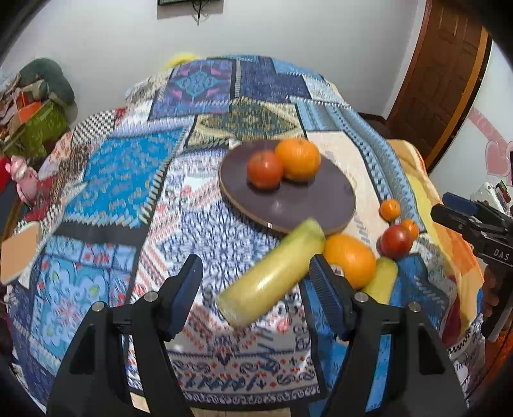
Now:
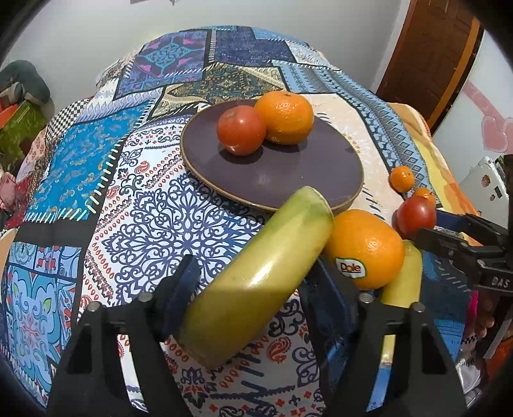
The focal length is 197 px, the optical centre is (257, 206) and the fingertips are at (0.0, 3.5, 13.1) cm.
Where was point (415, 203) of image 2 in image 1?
[395, 230]
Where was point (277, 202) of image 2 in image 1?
[290, 225]
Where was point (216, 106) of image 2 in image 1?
[244, 145]
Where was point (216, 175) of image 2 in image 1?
[246, 203]
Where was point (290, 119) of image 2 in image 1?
[302, 163]
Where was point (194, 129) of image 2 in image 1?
[229, 166]
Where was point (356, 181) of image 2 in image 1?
[348, 213]
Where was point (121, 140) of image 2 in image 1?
[165, 164]
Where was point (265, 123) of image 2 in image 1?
[283, 165]
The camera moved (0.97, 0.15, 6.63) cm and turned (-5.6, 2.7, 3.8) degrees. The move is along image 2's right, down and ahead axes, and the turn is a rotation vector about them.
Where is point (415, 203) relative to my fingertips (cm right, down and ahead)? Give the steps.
Match in image 1: (395, 230)
Lens distortion: too large to triangulate
Depth by eye ~ 14.8 cm
Right of the camera ~ 15.5 cm
Down from the camera ~ -0.3 cm
From the fingertips = (right, down, depth) - fingertips = (15.5, -0.3, 14.8) - (0.0, 3.5, 13.1) = (15.5, -3.8, 1.7) cm
Between the fingers? no
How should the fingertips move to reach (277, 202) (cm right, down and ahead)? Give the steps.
Match in image 1: (290, 225)
Lens distortion: small
Without the rotation = (290, 225) rotated by (5.6, -2.7, -3.8) degrees = (281, 204)
Parallax in x = 281 - 277 = 4 px, too small to triangulate
Depth by eye ~ 15.2 cm
Right of the camera = (x - centre x) * depth / focal length = (277 - 257) * 15.2 / 197 = 1.5 cm
Down from the camera = (y - centre y) * depth / focal length = (202 - 206) * 15.2 / 197 = -0.3 cm
From the fingertips = (right, down, depth) - fingertips = (1.5, -0.3, 15.2) - (0.0, 3.5, 13.1) = (1.5, -3.8, 2.1) cm
Between the fingers? no
